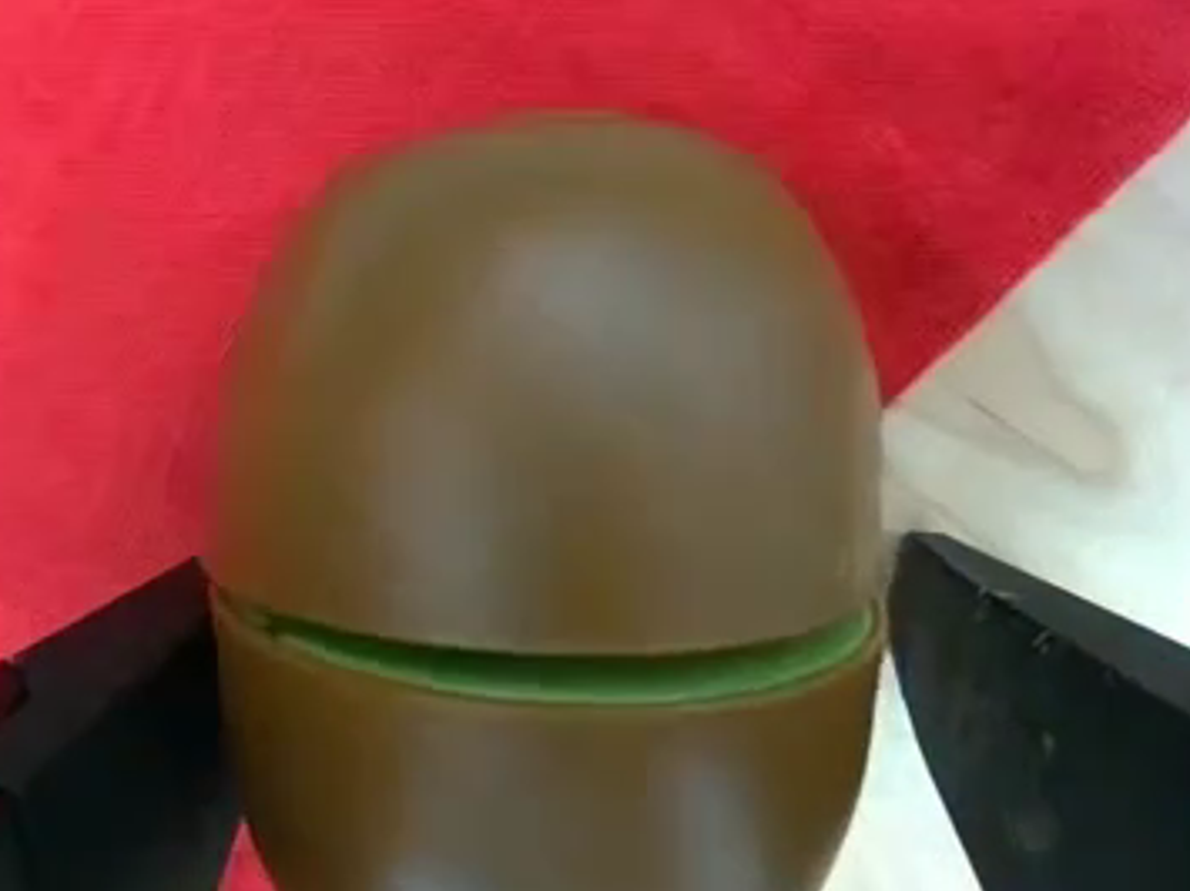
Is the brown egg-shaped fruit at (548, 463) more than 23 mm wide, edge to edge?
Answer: yep
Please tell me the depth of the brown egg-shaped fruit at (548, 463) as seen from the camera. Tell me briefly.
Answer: 68 mm or so.
